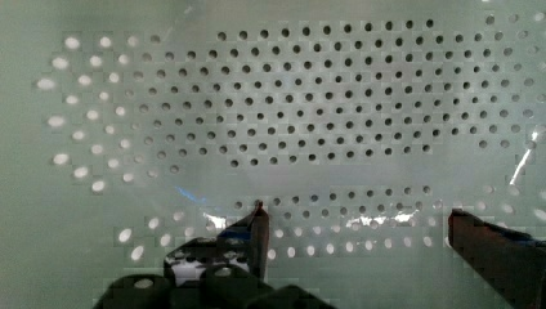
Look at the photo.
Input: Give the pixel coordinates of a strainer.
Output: (271, 116)
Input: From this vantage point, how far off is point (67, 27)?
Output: Roughly 16.8 cm.
